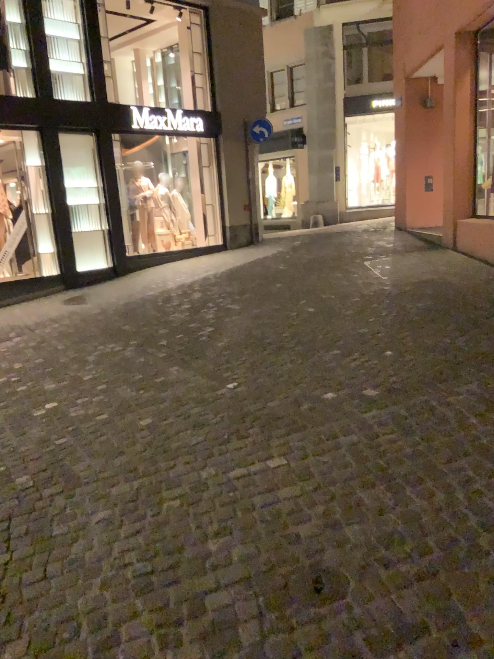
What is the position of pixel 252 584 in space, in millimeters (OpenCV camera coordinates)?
(22, 940, 1969)

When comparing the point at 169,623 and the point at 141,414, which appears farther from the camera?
the point at 141,414

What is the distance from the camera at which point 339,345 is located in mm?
4480

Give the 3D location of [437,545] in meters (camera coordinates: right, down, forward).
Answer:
(0.70, 0.82, 2.01)

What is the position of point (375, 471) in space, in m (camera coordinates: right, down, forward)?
(0.61, 0.70, 2.60)

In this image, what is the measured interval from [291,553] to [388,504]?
1.62 feet

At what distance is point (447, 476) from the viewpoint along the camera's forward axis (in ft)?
8.05

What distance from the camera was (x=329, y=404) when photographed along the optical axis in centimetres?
344

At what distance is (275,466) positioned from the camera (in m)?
2.80

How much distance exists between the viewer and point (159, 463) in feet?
9.97

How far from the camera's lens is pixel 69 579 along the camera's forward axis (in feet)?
7.11

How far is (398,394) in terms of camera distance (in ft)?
11.2

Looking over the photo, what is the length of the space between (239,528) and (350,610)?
2.17ft

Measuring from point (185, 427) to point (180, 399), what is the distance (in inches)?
20.6

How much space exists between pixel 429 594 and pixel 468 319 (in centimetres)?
322

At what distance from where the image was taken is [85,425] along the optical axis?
12.4 ft

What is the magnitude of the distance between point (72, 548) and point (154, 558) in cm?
42

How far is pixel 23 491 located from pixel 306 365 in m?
2.14

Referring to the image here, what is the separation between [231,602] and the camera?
1.89 meters
